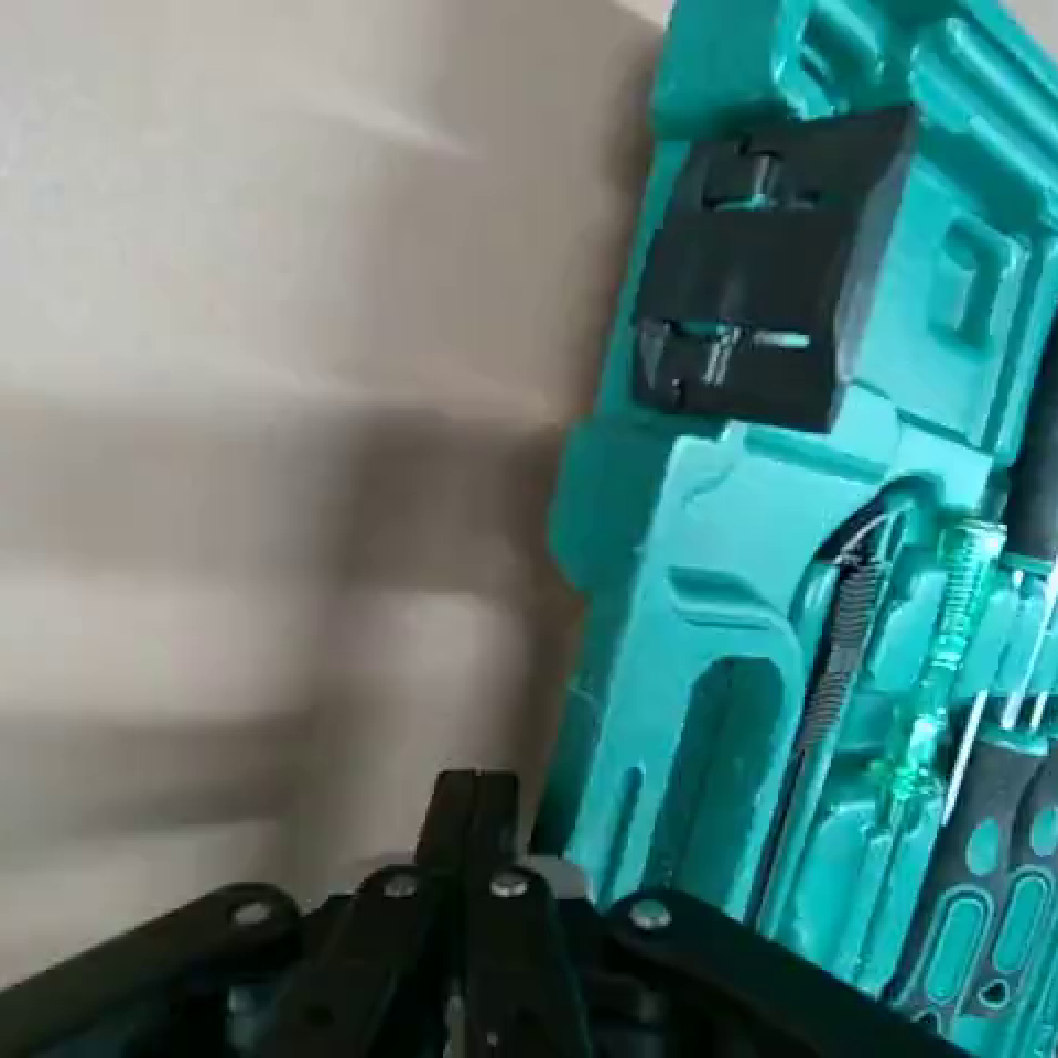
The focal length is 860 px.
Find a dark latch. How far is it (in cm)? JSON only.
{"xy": [776, 265], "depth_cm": 12.7}
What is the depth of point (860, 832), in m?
0.21
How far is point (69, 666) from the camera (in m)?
0.15
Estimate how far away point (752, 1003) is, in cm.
8.7
